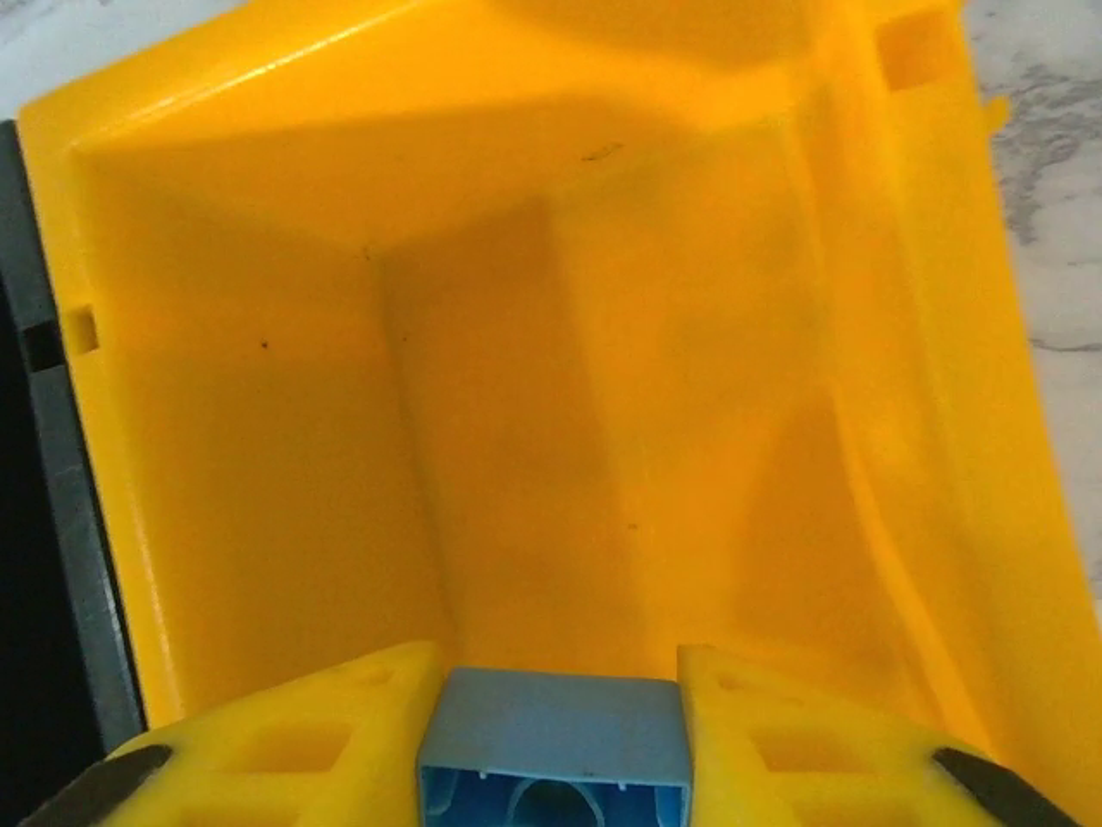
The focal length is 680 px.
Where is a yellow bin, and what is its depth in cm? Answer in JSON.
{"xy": [529, 335], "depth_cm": 15.8}
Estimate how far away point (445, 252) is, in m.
0.162
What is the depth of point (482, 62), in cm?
9.6
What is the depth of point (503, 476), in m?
0.161
